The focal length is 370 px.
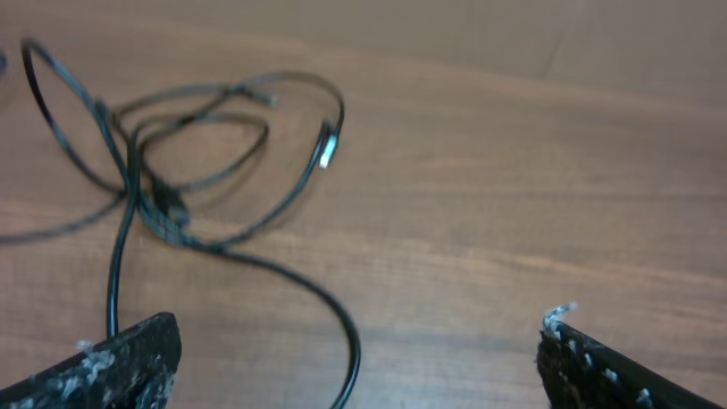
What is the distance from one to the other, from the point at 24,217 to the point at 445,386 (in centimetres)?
28.9

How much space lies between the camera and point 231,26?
1.731 feet

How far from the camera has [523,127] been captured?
43.9cm

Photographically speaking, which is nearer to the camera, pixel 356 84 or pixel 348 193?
pixel 348 193

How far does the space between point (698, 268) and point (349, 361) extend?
11.99 inches

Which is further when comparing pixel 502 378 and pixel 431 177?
pixel 431 177

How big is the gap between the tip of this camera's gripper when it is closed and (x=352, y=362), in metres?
0.124

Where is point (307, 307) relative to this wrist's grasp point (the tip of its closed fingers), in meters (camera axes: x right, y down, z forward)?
(-0.034, 0.029, 0.132)

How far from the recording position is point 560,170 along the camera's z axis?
38.2cm

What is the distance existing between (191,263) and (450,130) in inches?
11.60

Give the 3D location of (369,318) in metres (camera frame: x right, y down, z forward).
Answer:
(0.003, 0.070, 0.228)

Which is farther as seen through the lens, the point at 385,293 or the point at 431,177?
the point at 431,177

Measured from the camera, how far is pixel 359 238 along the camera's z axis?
0.900 ft

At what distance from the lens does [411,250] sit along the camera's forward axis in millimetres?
273

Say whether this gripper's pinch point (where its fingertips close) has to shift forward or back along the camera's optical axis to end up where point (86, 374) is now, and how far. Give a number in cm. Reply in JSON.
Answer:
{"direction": "back", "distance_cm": 3.1}

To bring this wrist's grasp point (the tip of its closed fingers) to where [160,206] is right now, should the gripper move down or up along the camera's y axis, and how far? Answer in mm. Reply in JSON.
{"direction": "up", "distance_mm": 33}

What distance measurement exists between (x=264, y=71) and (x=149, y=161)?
7.98 inches

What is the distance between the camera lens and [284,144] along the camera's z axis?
34.4cm

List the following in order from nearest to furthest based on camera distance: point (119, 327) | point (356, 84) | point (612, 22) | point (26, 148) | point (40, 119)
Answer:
point (119, 327) < point (26, 148) < point (40, 119) < point (356, 84) < point (612, 22)

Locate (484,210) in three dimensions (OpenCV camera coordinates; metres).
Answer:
(0.103, 0.004, 0.318)

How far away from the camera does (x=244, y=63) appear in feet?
1.494

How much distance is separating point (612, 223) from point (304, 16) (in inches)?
18.06

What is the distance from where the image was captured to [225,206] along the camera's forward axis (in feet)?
0.909

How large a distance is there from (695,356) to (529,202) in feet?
0.507

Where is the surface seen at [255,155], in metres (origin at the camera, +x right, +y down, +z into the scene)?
(-0.097, -0.045, 0.326)

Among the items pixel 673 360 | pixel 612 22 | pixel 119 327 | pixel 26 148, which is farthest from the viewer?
pixel 612 22

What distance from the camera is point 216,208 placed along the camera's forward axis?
274mm
